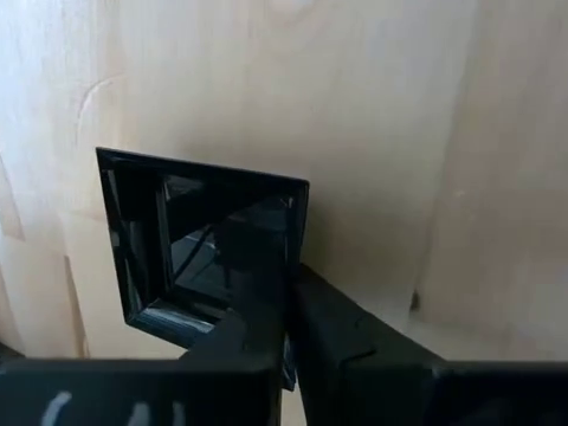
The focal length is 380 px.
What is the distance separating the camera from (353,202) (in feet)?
0.312

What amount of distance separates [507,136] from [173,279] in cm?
9.2

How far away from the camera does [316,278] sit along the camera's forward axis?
94 millimetres

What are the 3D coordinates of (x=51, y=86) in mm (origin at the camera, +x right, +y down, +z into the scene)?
(-74, -40, 116)

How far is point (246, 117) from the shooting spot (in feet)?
0.317

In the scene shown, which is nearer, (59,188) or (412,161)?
(412,161)

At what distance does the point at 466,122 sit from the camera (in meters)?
0.080

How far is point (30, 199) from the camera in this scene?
14.0 cm

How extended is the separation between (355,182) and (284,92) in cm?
2.7

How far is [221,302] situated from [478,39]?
0.087 metres

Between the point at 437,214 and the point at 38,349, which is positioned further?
the point at 38,349

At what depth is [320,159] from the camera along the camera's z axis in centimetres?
9.4

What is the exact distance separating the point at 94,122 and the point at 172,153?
0.030 metres

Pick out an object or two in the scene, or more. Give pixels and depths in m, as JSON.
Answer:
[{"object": "small glossy black square plate", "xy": [199, 241], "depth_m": 0.105}]

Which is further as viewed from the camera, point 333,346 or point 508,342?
point 508,342

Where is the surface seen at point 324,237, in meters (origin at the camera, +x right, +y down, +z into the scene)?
(0.010, 0.006, 0.101)

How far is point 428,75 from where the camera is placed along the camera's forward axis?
0.080m

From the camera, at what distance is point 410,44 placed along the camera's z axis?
7.9cm
